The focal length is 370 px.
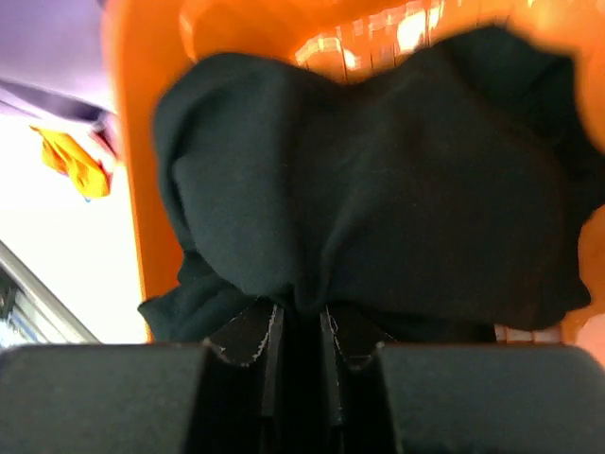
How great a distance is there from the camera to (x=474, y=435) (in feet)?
0.095

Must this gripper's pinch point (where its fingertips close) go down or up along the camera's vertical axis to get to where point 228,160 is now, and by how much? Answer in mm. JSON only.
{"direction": "up", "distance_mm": 47}

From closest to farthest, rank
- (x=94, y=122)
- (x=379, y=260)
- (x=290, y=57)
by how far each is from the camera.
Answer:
(x=379, y=260) → (x=290, y=57) → (x=94, y=122)

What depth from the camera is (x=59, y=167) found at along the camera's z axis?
0.447m

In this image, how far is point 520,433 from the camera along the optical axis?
2.9cm

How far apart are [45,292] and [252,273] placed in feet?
1.840

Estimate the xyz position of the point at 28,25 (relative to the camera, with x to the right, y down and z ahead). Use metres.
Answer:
(-0.167, -0.124, 0.220)

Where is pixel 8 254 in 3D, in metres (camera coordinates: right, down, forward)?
(-0.465, 0.037, 0.572)

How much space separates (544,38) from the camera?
216 mm

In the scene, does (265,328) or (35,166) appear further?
(35,166)

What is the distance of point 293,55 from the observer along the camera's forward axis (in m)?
0.293

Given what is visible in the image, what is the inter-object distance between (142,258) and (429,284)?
150 millimetres

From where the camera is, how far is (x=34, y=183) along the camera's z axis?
0.527 m

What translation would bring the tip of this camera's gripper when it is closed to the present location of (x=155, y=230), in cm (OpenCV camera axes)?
(-8.4, -2.0, 6.0)

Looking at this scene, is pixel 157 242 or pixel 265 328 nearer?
pixel 265 328

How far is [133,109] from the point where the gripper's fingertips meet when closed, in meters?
0.138

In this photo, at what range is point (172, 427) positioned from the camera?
31 millimetres

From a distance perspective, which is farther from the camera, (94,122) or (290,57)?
(94,122)

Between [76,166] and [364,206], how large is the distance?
1.371ft

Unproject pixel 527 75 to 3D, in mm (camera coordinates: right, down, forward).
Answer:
(129, -91, 215)

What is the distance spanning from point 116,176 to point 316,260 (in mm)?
408

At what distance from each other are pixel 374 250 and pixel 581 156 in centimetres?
17.0

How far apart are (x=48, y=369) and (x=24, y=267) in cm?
66.6

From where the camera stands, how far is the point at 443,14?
0.849ft

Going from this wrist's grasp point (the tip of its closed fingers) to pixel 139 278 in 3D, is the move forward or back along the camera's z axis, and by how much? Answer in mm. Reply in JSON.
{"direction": "forward", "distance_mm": 54}

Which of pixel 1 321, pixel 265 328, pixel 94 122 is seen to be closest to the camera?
pixel 265 328

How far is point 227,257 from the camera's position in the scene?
0.414 ft
